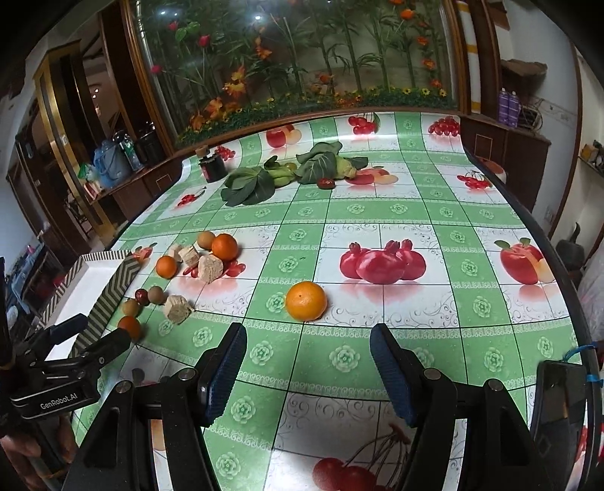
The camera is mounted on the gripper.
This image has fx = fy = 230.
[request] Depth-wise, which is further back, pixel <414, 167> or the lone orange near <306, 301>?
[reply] The more distant is pixel <414, 167>.
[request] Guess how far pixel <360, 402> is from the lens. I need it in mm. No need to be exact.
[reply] It's about 139mm away.
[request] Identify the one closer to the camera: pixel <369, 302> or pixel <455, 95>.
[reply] Pixel <369, 302> is nearer.
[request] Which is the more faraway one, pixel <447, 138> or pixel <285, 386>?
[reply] It's pixel <447, 138>.
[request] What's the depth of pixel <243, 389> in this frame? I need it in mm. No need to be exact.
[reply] Estimated at 161mm.
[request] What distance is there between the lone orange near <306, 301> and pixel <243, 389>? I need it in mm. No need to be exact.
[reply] 88mm
